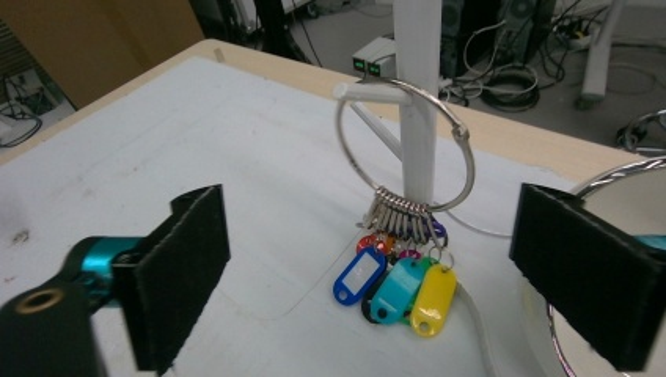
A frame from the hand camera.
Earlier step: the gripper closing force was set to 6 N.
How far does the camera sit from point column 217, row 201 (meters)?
0.094
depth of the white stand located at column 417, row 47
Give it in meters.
0.149
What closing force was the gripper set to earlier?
The gripper closing force was set to 6 N.
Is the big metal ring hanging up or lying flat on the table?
The big metal ring is hanging from a peg on the white post.
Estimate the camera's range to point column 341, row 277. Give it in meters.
0.245
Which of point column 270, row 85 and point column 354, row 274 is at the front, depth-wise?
point column 354, row 274
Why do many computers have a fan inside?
A fan moves air through the computer to keep its parts from overheating.
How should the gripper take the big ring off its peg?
Grip the ring's rim gently and slide it off the peg's open end.
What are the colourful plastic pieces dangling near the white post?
They are plastic key tags.
